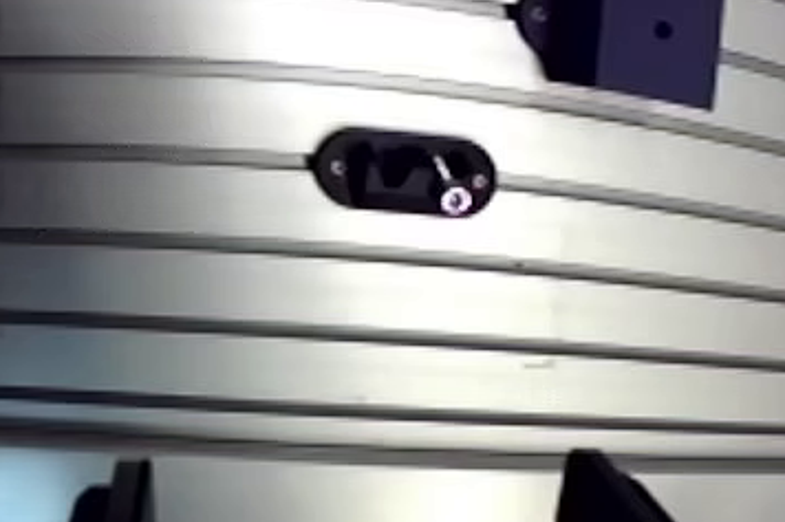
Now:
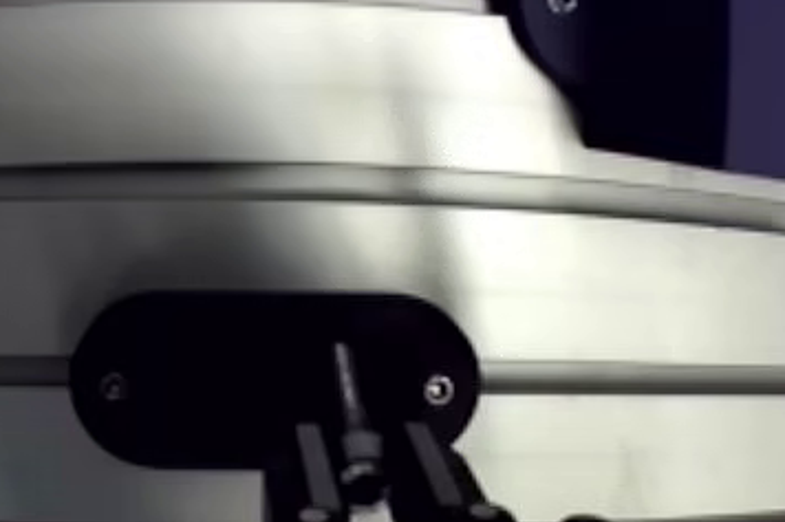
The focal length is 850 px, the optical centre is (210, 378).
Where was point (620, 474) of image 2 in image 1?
[562, 238]
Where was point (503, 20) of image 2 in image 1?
[513, 22]
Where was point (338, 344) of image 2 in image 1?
[437, 156]
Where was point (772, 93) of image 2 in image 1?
[616, 61]
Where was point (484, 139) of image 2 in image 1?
[501, 74]
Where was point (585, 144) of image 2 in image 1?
[547, 79]
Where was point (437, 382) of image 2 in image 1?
[479, 178]
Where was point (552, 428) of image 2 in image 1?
[529, 209]
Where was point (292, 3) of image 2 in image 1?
[423, 8]
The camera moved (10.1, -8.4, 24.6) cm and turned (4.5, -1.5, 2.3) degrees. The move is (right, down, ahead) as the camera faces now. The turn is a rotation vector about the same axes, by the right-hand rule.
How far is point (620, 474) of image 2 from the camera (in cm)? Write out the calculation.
In image 1: (562, 238)
Lens distortion: too large to triangulate
Depth by eye ≈ 22.7 cm
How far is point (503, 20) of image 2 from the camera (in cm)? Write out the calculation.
In image 1: (513, 22)
Lens distortion: too large to triangulate
Depth by eye ≈ 18.9 cm
